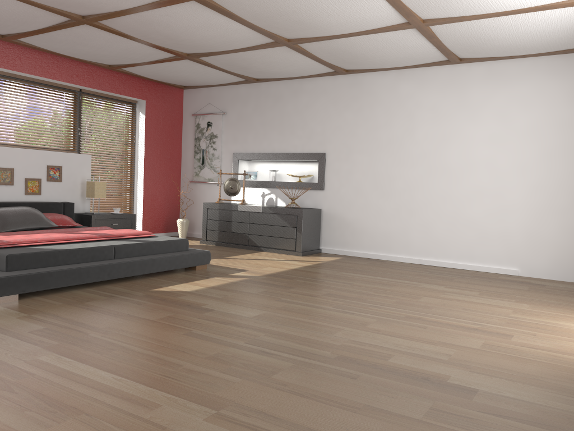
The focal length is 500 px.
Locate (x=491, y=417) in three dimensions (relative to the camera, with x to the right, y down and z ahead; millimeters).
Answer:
(802, 791, 1952)

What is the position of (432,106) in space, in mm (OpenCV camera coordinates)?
(1766, -1324, 6035)

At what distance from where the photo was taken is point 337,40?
196 inches

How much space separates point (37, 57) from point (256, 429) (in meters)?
5.85

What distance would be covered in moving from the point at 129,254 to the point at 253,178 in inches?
135

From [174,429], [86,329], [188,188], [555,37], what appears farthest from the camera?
[188,188]

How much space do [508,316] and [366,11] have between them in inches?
104

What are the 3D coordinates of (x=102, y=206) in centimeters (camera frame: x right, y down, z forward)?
(-267, -13, 722)

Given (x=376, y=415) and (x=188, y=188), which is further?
(x=188, y=188)

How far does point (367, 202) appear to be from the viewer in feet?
21.4

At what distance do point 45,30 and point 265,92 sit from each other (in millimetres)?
3116

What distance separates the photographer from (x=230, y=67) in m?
6.26

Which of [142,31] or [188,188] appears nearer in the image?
[142,31]

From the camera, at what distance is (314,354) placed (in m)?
2.61

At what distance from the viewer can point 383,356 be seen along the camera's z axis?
262cm

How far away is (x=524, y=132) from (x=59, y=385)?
522 centimetres

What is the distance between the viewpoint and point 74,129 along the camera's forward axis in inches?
265

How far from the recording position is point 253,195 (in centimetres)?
748

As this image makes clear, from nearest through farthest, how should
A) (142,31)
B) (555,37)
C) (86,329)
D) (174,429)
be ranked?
1. (174,429)
2. (86,329)
3. (555,37)
4. (142,31)

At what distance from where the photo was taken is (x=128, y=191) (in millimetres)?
7601

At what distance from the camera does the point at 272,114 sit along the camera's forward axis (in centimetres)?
727

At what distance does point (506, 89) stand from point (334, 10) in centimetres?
260

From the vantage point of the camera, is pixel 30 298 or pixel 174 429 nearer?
pixel 174 429
